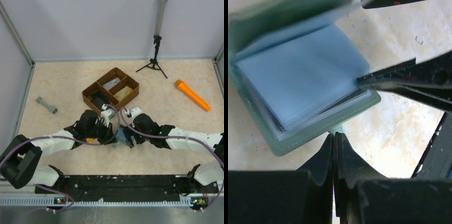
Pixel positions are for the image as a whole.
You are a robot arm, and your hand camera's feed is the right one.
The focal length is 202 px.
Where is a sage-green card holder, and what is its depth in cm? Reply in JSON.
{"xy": [322, 131], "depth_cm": 14.6}
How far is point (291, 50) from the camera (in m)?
0.149
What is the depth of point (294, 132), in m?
0.138
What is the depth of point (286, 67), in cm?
14.3
